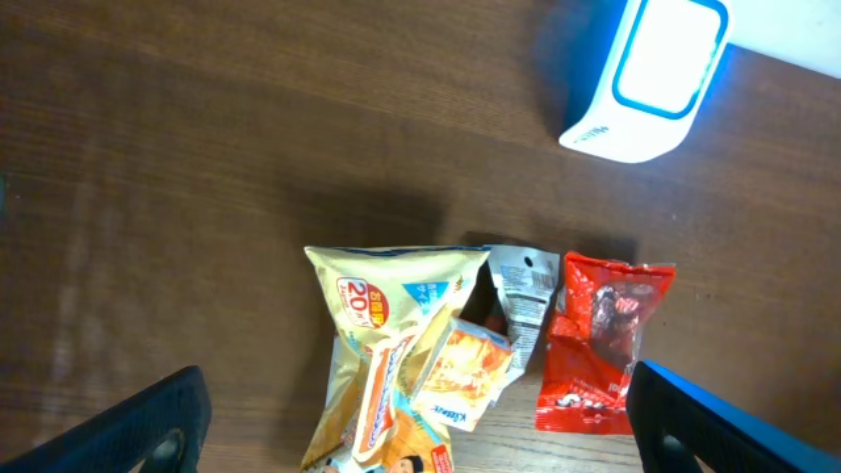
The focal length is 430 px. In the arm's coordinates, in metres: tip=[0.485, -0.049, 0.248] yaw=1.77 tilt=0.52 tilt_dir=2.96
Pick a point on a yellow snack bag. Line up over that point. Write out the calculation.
Yellow snack bag: pixel (396, 289)
Where the gripper would land: (359, 296)
Offset right in the image ≈ 0.024 m
Offset up in the image ≈ 0.003 m
Image right, in the arm's axes = (cos(yaw), sin(yaw)) = (cos(1.77), sin(1.77)) = (-0.198, 0.980)
Image up, in the arm's axes = (-sin(yaw), cos(yaw)) = (-0.980, -0.198)
Move = offset right × image right + offset up × image up = 0.024 × (-0.198, 0.980) + 0.003 × (-0.980, -0.198) = (-0.008, 0.023) m
New position = tip + move = (0.485, -0.049) + (-0.008, 0.023) = (0.477, -0.026) m
Length of the move = √((-0.008)² + 0.023²) = 0.024 m
Lined up before the move (within 0.02 m)? 0.024 ≥ 0.02, so no
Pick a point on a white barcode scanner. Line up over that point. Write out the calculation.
White barcode scanner: pixel (673, 32)
Where the gripper would land: (359, 296)
Offset right in the image ≈ 0.227 m
Offset up in the image ≈ 0.194 m
Image right, in the arm's axes = (cos(yaw), sin(yaw)) = (cos(1.77), sin(1.77)) = (-0.198, 0.980)
Image up, in the arm's axes = (-sin(yaw), cos(yaw)) = (-0.980, -0.198)
Move = offset right × image right + offset up × image up = 0.227 × (-0.198, 0.980) + 0.194 × (-0.980, -0.198) = (-0.235, 0.184) m
New position = tip + move = (0.485, -0.049) + (-0.235, 0.184) = (0.250, 0.135) m
Length of the move = √((-0.235)² + 0.184²) = 0.298 m
Lined up before the move (within 0.02 m)? 0.298 ≥ 0.02, so no
